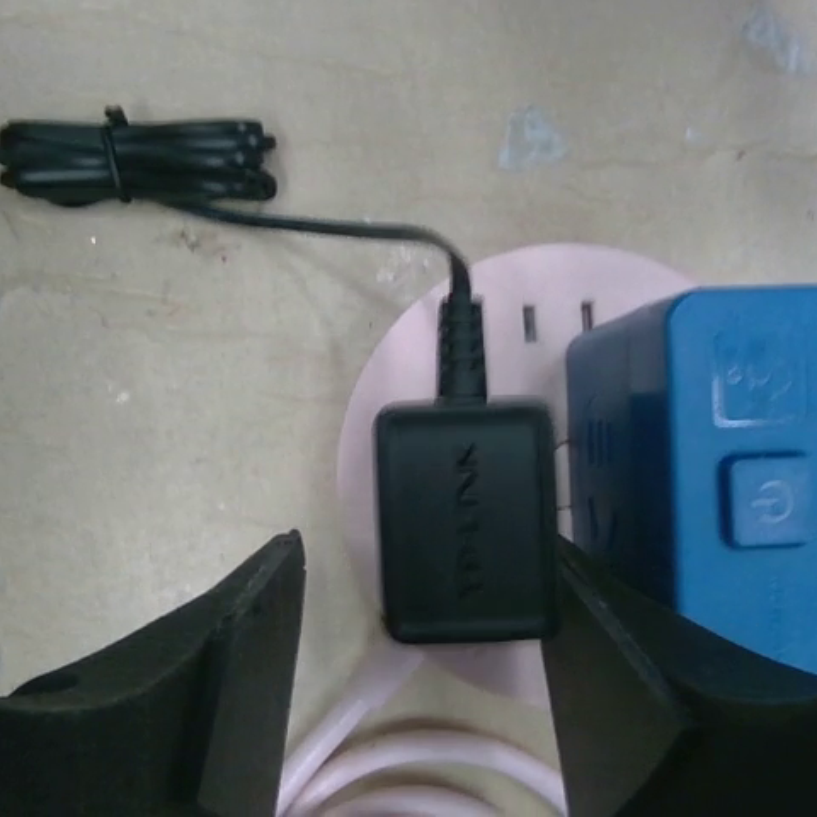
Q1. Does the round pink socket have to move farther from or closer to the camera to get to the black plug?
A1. closer

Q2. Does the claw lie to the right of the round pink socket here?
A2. no

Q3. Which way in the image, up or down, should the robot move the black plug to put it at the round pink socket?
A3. up

